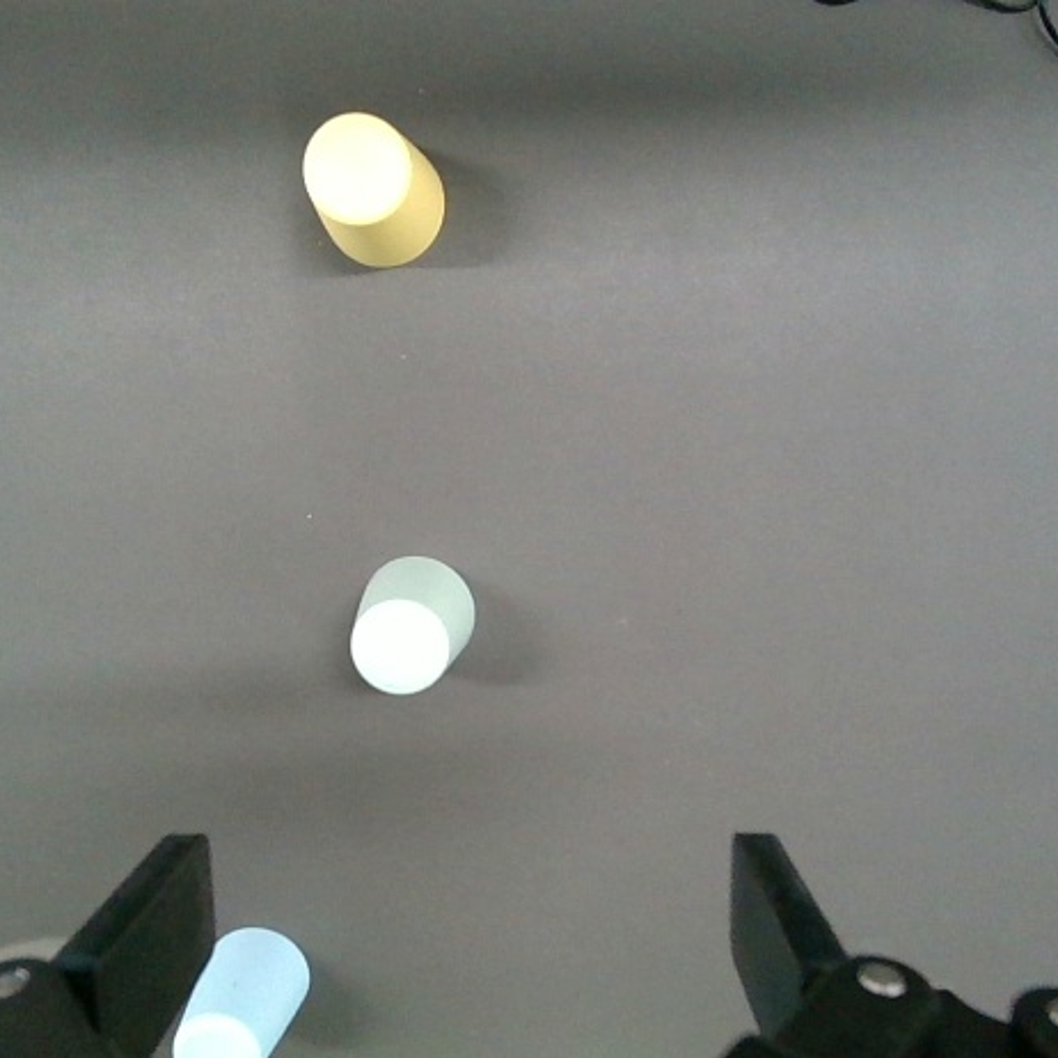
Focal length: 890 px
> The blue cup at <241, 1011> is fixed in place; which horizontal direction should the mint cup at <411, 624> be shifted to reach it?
Left.
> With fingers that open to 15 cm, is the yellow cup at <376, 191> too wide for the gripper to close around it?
No.
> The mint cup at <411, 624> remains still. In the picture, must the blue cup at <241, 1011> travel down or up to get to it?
Up.
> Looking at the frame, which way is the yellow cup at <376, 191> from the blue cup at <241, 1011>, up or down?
Up.
